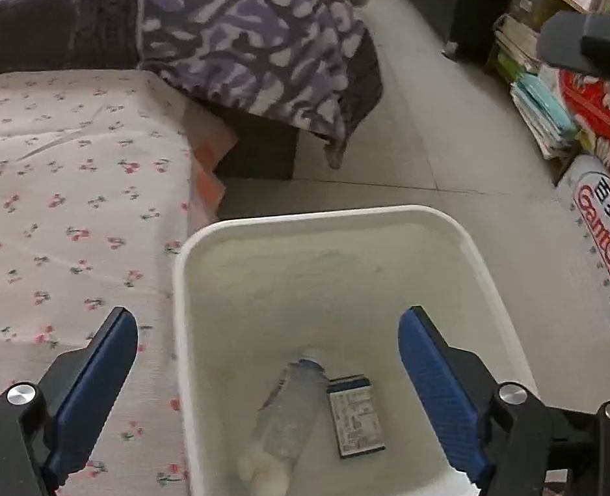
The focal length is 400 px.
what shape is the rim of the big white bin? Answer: It's roughly square with rounded corners.
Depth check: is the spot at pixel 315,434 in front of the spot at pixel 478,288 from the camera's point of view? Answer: No.
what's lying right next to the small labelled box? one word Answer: bottle
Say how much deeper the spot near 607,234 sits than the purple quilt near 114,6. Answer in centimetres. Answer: 24.1 cm.
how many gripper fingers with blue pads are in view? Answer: two
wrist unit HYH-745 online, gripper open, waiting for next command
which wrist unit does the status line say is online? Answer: HYH-745
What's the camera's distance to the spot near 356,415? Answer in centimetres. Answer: 44.9 cm.
